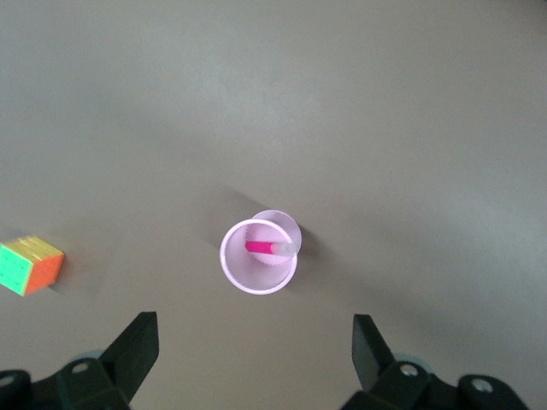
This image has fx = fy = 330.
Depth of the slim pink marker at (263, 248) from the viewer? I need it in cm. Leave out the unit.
40.8
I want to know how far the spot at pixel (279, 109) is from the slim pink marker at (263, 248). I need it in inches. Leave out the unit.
7.3
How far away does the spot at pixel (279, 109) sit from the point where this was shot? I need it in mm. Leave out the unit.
444
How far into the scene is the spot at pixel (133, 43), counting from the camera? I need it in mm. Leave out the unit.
467
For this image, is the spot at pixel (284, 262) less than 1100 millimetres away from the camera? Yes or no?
Yes.
